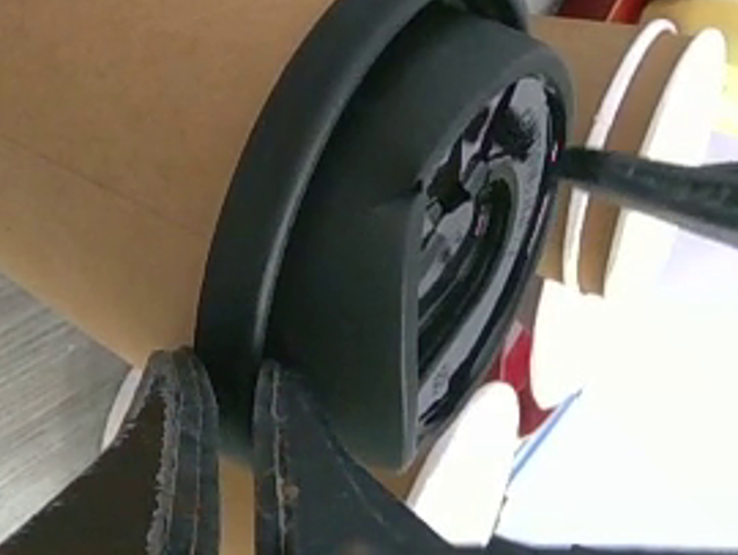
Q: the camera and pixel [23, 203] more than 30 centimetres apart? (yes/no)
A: No.
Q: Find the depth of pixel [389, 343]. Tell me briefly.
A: I'd estimate 14.2 centimetres.
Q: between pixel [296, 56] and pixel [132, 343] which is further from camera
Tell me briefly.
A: I'd go with pixel [132, 343].
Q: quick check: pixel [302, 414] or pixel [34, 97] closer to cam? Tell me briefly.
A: Pixel [302, 414], I think.
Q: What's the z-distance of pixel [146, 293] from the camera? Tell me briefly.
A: About 15.0 centimetres.
